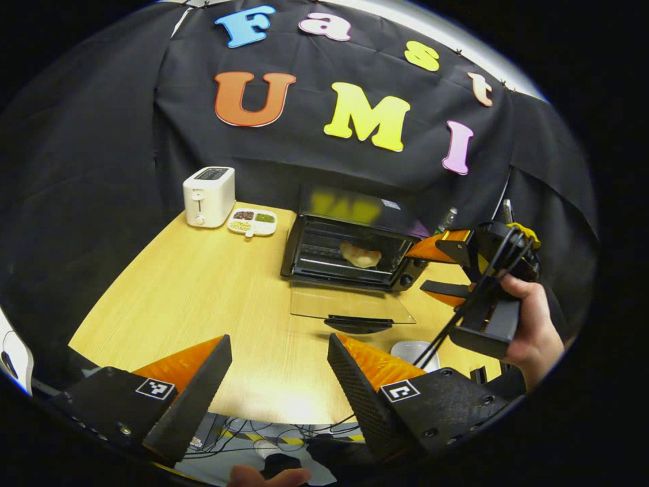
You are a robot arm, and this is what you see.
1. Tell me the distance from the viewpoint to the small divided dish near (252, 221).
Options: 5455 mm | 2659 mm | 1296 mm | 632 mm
632 mm
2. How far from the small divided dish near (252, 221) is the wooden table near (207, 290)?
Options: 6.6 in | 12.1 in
12.1 in
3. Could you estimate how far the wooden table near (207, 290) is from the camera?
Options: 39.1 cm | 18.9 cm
39.1 cm
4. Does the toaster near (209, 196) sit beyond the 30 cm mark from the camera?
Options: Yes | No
Yes
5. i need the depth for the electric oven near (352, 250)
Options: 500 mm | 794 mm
500 mm
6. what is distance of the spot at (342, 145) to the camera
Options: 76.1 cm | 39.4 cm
76.1 cm
